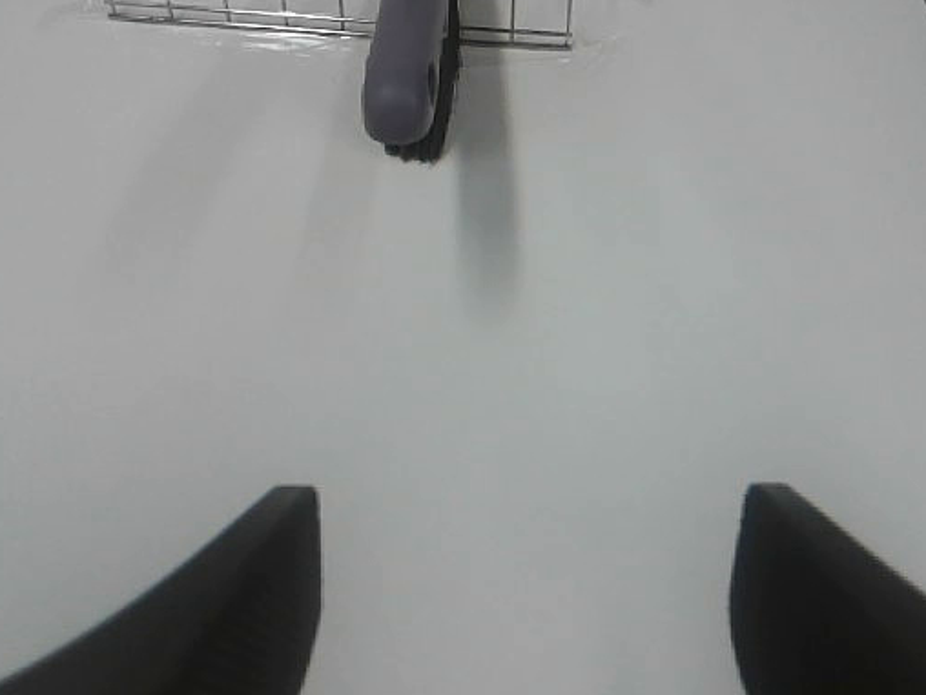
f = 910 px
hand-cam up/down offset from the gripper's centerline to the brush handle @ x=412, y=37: 4.4 centimetres up.
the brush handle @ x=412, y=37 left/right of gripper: Left.
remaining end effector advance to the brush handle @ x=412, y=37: 29.4 centimetres.
